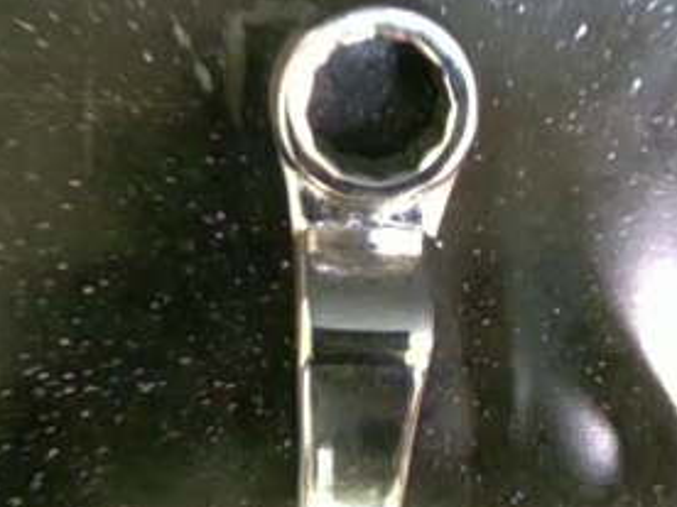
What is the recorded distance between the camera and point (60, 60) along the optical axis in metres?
0.093

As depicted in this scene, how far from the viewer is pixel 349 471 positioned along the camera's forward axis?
9.6 cm

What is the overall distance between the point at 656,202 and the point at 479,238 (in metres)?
0.022

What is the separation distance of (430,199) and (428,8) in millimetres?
23

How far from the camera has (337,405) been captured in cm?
9.4

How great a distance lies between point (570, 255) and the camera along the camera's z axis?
0.100m

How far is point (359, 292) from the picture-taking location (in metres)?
0.092

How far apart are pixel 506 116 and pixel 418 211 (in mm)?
18

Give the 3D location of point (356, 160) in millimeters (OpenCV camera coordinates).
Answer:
(2, -11, 94)

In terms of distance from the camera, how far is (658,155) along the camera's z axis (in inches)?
3.87

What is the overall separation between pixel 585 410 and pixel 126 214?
2.51 inches

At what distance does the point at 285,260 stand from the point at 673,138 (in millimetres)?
50

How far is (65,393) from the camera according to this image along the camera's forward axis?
0.331 ft

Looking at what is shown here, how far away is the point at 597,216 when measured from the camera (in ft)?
0.327

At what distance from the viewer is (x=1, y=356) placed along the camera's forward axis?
10.0 cm

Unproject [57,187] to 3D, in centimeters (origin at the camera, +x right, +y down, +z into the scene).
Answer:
(-3.4, -0.8, 9.6)

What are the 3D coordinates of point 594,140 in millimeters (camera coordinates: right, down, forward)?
(31, -14, 98)
